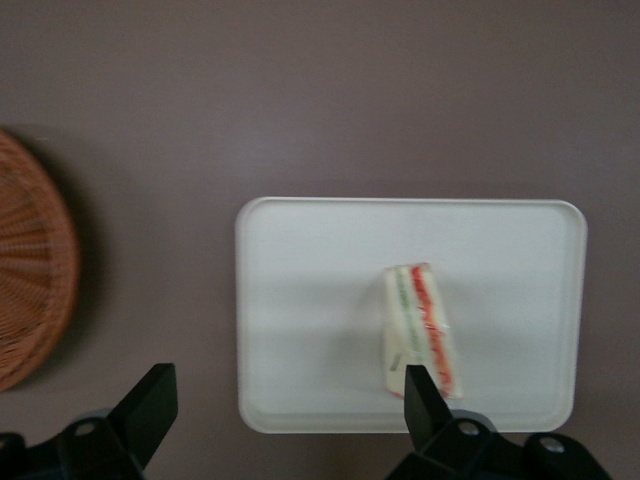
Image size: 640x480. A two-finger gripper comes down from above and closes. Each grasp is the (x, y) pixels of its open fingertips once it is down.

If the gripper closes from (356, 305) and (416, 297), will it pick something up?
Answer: No

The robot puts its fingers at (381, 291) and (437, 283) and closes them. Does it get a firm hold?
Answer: No

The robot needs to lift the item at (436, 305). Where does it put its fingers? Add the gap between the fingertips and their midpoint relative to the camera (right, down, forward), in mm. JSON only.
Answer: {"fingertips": [[386, 331], [449, 324]], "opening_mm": 68, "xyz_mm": [101, 88, 410]}

